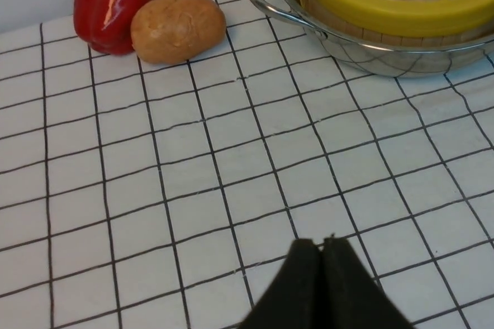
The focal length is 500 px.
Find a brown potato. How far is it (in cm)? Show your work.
Position in the image: (180, 20)
Opposite edges: (131, 29), (225, 29)
Size in pixels = 225 - 131 = 94 px
Physical size ≈ 8.7 cm
Depth = focal length × physical size / size in pixels = 500 × 8.7 / 94 = 46.3 cm
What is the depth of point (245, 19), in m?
0.542
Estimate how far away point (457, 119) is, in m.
0.456
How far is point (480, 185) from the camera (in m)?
0.418
